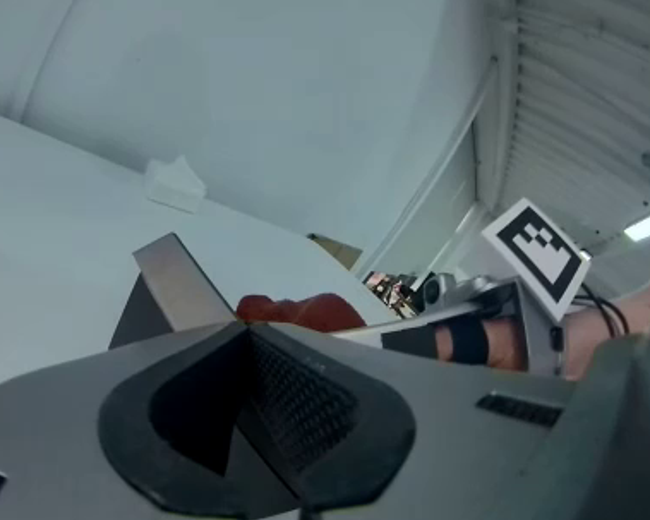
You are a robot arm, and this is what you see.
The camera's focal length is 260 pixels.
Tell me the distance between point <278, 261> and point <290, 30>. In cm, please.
57.3
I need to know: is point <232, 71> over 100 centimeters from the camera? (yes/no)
no
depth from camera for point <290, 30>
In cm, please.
49.0
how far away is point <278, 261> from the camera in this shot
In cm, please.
53.1
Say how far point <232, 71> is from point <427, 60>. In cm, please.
95.7
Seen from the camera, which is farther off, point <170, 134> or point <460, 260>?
point <460, 260>
